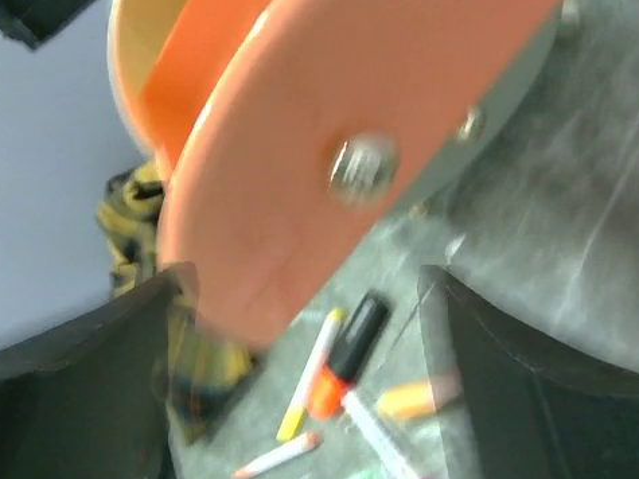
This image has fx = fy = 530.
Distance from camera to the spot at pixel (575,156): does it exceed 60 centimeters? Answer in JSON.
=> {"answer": false}
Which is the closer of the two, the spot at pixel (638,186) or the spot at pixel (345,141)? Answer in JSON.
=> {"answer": "spot at pixel (345,141)"}
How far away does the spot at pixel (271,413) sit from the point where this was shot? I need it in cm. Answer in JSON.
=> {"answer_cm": 50.2}
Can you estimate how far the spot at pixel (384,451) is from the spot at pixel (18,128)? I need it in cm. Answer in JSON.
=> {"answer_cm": 65.3}
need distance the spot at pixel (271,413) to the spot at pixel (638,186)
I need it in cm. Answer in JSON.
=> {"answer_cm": 36.3}
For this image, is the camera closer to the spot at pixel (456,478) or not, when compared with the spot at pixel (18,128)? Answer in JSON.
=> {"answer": true}
